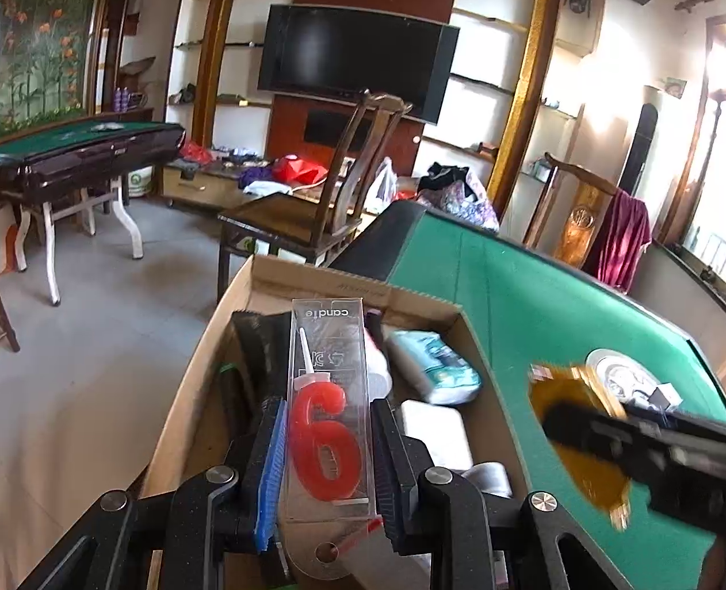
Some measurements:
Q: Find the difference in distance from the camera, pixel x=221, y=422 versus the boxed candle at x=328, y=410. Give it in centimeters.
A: 7.7 cm
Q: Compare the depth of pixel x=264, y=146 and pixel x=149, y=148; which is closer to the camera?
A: pixel x=149, y=148
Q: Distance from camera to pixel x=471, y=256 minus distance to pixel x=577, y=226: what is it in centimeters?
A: -66.4 cm
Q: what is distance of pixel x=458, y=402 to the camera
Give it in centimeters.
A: 25.7 cm
